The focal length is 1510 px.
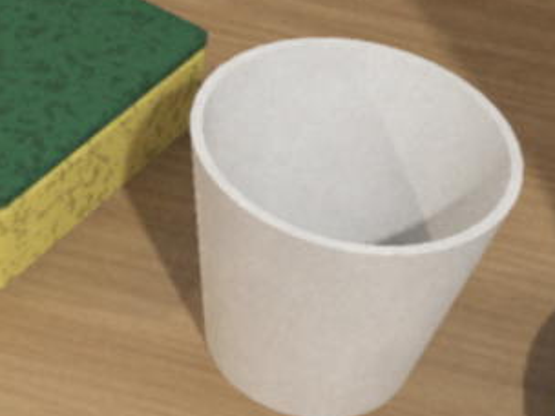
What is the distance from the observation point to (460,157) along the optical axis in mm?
438

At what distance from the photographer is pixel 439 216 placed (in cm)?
44.8

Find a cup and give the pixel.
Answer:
(347,179)

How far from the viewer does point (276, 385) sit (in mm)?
430

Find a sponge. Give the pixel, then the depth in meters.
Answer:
[13,115], 0.455 meters

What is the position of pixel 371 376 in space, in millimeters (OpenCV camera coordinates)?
(26, 46, 425)

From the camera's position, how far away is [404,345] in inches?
16.48

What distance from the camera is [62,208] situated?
46.5 cm

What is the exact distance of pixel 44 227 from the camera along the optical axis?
18.12 inches

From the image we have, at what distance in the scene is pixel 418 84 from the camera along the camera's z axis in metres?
0.44

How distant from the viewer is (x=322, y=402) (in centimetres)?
43.2
